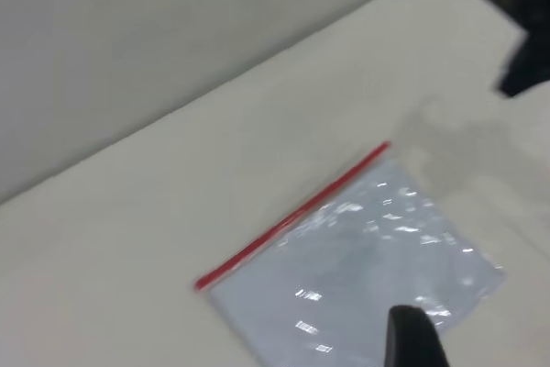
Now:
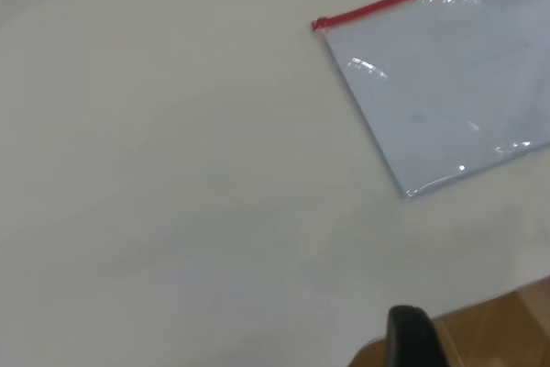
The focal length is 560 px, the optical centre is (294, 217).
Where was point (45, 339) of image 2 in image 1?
out of view
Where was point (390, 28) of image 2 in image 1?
[265, 271]
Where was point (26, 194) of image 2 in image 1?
out of view
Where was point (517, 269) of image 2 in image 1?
out of view
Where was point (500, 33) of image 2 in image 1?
[357, 255]
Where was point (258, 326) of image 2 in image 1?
out of view
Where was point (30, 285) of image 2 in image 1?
out of view
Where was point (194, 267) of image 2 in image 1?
out of view
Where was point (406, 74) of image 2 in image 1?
[291, 313]
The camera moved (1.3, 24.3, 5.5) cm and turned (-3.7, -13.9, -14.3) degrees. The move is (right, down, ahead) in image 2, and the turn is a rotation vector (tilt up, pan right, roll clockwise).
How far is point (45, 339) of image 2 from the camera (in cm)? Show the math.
Match in image 1: out of view, so can't triangulate
Depth by eye ≈ 52.0 cm
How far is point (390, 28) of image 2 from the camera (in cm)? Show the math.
Match in image 1: (265, 271)
Lens distortion: small
Without the rotation = (265, 271) rotated by (3.7, 13.9, 14.3) degrees = (392, 244)
Parallax in y = 244 - 28 = 216 px
Pixels from centre = 244 - 217 = 27 px
Depth = (focal length * move down - pixels from centre * move ahead) / parallax = (560 * 24.3 - 27 * 5.5) / 216 = (13608 - 148.5) / 216 = 13459.5 / 216 = 62.3 cm
